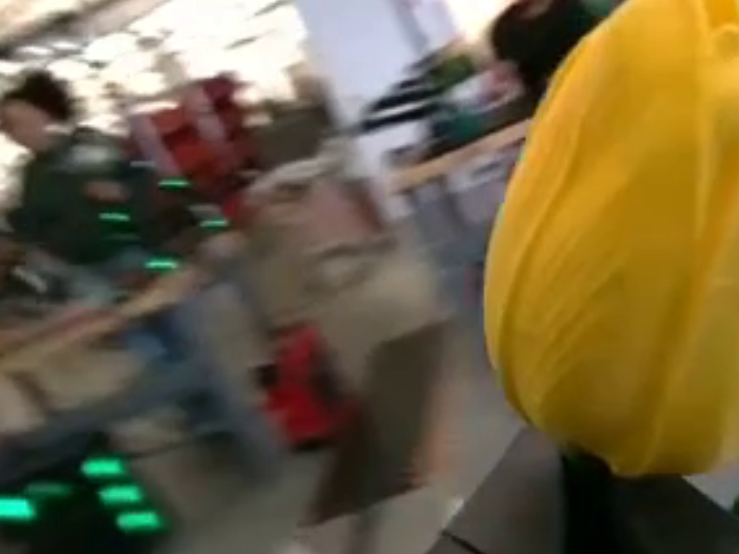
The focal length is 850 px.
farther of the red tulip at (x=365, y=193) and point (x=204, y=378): Not in view.
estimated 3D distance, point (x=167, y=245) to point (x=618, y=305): 11.3 ft.
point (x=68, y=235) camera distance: 11.3 ft.
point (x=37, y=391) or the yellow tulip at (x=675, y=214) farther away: Point (x=37, y=391).
